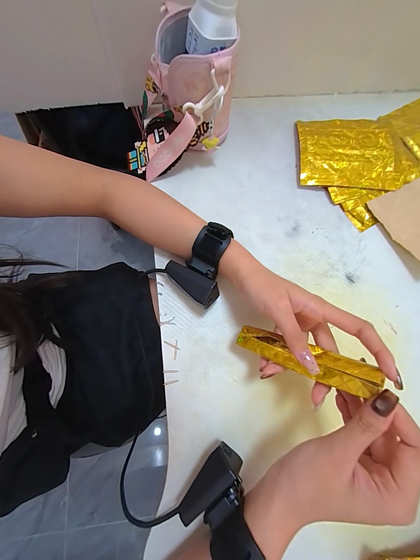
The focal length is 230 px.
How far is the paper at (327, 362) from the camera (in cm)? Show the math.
Opposite edges: (238, 335), (383, 387)
Physical size ≈ 14.6 cm
Apparent size = √((383 - 238)² + (387 - 335)²) = 154 px
Depth = focal length · physical size / apparent size = 230 · 14.6 / 154 = 21.8 cm
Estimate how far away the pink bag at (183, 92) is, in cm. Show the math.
Opposite edges: (189, 6), (141, 176)
Physical size ≈ 23.9 cm
Apparent size = √((189 - 141)² + (176 - 6)²) = 177 px
Depth = focal length · physical size / apparent size = 230 · 23.9 / 177 = 31.1 cm
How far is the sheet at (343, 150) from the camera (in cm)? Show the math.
Opposite edges: (298, 156), (396, 156)
Physical size ≈ 15.4 cm
Apparent size = 396 - 298 = 98 px
Depth = focal length · physical size / apparent size = 230 · 15.4 / 98 = 36.1 cm
